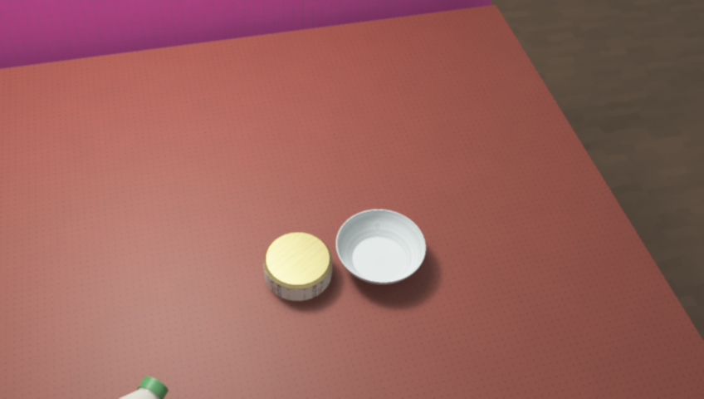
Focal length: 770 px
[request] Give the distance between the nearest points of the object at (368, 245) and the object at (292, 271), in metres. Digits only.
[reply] 0.008
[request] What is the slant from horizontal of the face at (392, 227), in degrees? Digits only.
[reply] 52
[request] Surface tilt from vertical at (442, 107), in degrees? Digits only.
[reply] 90
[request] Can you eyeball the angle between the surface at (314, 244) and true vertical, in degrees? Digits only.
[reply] 90
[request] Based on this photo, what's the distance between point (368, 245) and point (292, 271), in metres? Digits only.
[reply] 0.117
